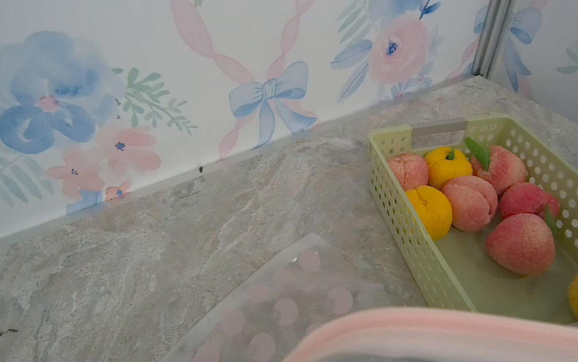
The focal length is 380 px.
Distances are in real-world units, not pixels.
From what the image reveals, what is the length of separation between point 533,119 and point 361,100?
29.9 cm

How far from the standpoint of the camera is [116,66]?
48.5cm

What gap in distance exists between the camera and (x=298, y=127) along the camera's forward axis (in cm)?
68.1

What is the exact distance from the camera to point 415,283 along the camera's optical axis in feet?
1.413

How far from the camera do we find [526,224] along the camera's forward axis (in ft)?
1.330

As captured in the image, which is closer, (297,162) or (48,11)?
(48,11)

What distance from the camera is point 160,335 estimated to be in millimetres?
389

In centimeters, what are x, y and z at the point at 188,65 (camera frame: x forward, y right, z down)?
(53.1, -13.8, -14.9)

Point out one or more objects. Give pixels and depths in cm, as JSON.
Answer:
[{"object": "basket", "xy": [396, 215], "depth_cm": 44.9}]

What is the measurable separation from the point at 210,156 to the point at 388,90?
1.205 feet

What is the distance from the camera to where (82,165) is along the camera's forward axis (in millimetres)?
523

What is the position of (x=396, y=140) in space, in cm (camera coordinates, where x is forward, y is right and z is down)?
(51.3, 14.3, -5.0)

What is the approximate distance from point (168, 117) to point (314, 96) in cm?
24.9

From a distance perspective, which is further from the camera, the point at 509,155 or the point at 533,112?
the point at 533,112

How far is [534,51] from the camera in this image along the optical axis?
743mm

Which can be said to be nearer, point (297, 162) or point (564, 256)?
point (564, 256)

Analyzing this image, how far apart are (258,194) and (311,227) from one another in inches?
3.71

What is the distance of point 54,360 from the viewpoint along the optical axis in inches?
14.73
